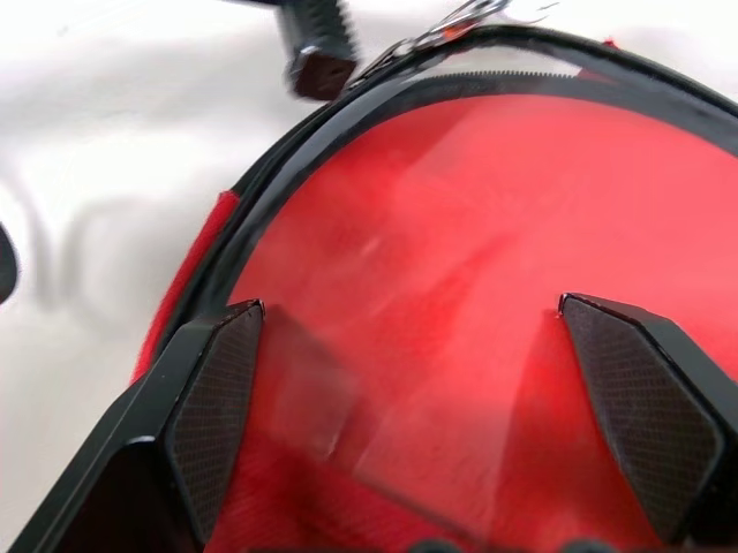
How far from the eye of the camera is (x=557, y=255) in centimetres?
11.5

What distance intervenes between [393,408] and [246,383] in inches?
1.19

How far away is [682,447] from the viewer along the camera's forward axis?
0.210ft

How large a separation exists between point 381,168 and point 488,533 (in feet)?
0.28

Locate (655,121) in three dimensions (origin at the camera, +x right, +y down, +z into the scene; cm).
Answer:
(9.2, -4.9, 14.0)

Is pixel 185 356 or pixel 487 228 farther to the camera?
pixel 487 228

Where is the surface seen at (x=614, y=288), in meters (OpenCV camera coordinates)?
(0.062, 0.003, 0.111)

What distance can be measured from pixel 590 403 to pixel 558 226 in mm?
48

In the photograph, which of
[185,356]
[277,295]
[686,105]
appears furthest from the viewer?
[686,105]

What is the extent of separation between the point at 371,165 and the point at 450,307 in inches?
1.71

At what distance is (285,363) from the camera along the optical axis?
0.318ft

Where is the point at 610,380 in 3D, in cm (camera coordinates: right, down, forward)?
(4.6, 1.9, 8.3)

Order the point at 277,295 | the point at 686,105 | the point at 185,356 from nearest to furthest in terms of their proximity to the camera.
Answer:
the point at 185,356 < the point at 277,295 < the point at 686,105

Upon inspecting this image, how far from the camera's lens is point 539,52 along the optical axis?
0.14 meters

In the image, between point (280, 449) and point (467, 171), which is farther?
point (467, 171)

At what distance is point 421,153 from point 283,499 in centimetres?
9.1

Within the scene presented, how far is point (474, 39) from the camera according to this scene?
14.0 centimetres

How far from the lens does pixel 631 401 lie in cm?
7.6

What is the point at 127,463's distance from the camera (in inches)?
2.20

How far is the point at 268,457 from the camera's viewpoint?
3.39 inches

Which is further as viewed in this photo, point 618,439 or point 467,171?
point 467,171

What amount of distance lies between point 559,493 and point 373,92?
0.352ft

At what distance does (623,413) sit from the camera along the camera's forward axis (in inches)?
3.08
